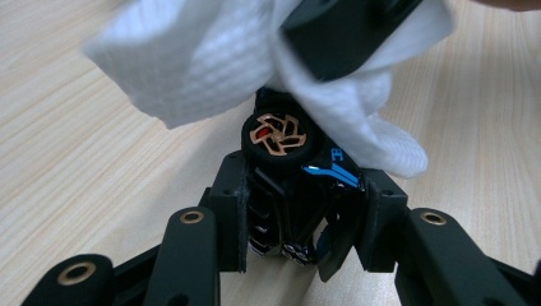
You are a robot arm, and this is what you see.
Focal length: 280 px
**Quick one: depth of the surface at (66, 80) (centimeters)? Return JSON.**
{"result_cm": 19.6}

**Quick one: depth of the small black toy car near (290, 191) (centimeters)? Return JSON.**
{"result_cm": 7.8}

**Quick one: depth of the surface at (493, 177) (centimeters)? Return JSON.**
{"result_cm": 15.5}

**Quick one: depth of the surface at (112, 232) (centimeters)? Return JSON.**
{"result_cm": 13.1}

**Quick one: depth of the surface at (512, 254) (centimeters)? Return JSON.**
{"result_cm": 12.9}

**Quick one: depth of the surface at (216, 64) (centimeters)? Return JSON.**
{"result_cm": 6.8}

